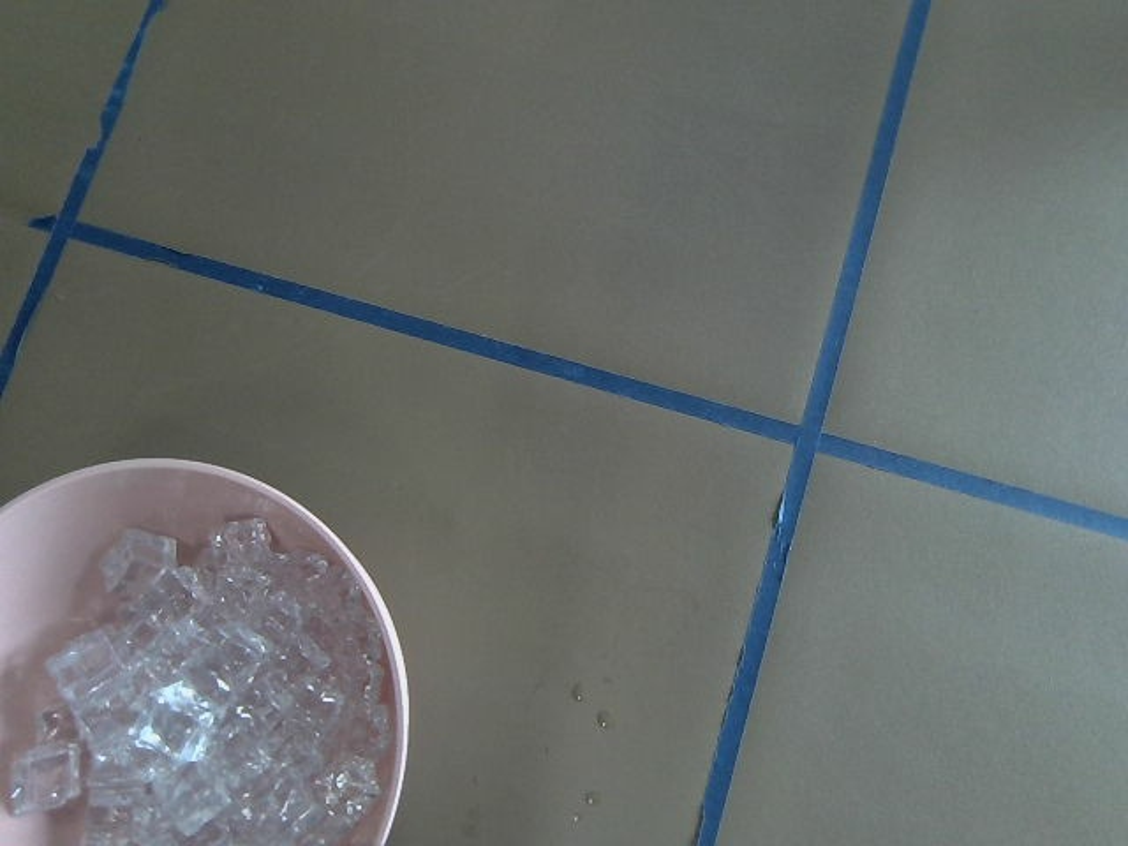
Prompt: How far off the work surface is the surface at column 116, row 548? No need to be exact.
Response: Its height is 0.04 m.

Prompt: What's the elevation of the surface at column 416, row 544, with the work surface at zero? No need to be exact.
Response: It's 0.00 m up.

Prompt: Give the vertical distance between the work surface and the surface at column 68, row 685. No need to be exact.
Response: It's 0.05 m up.

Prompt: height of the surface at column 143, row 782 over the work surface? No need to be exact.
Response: It's 0.05 m up.

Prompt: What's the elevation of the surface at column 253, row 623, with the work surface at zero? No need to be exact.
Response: Its height is 0.04 m.

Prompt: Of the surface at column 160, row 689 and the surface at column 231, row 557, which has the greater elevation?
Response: It's the surface at column 160, row 689.

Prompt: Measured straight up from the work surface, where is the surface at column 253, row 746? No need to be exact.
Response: It's 0.05 m up.

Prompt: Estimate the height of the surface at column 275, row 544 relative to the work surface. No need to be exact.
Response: It's 0.03 m up.

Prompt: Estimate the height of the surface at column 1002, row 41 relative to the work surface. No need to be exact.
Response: Its height is 0.00 m.

